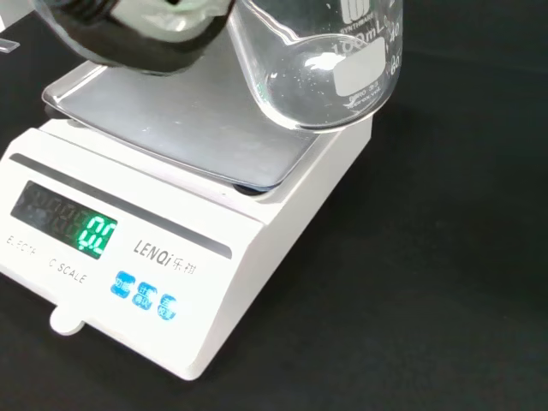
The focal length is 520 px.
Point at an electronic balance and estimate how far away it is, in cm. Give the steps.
Position in the image: (157, 205)
Edge pixels: (44, 99), (277, 266)
Apparent span = √((277 − 44)² + (266 − 99)²) = 287 px
True span ≈ 18.5 cm
Distance from the camera = focal length × true span ÷ apparent span = 520 × 18.5 ÷ 287 = 33.5 cm
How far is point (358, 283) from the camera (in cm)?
33.6
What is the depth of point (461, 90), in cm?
47.2
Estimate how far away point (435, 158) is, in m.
0.412
